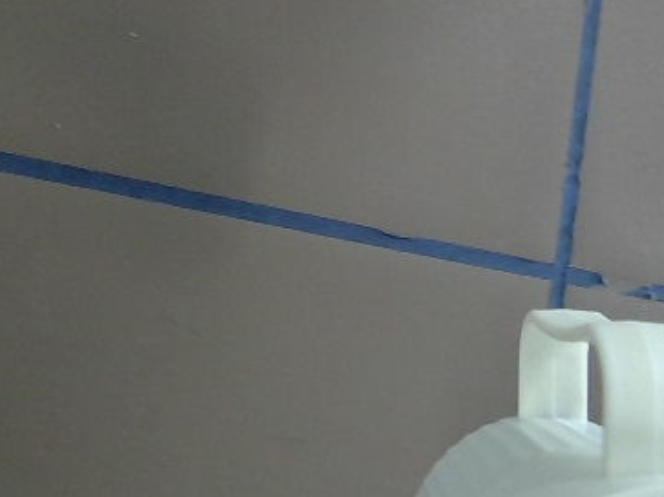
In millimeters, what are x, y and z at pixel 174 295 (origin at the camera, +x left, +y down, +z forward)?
(80, 24, 442)

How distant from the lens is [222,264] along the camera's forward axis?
447 mm

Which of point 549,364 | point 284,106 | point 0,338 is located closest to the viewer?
point 549,364

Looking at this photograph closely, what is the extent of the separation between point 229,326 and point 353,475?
10.4 centimetres

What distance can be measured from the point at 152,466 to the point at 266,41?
0.229m

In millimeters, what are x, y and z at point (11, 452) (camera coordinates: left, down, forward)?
(155, 99, 423)

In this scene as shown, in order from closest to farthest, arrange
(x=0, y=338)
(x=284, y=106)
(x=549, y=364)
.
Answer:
(x=549, y=364) → (x=0, y=338) → (x=284, y=106)

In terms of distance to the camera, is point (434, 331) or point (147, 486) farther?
point (434, 331)

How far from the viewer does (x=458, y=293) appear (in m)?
0.469

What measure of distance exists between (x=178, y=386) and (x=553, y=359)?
0.256 metres

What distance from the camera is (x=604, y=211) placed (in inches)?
19.25

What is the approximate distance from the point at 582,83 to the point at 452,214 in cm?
11.3

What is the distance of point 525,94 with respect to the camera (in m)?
0.484

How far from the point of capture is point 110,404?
17.04 inches

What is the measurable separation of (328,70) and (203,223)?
0.352 feet

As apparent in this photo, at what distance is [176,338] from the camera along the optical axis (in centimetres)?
44.0

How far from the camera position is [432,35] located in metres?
0.476

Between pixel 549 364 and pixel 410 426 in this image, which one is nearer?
pixel 549 364

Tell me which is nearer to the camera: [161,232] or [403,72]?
[161,232]

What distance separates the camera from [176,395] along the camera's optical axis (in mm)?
439

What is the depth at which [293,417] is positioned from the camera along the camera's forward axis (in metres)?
0.449

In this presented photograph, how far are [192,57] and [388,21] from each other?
10.9 cm

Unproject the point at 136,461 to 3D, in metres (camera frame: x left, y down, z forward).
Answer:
(0.098, 0.107, 0.433)
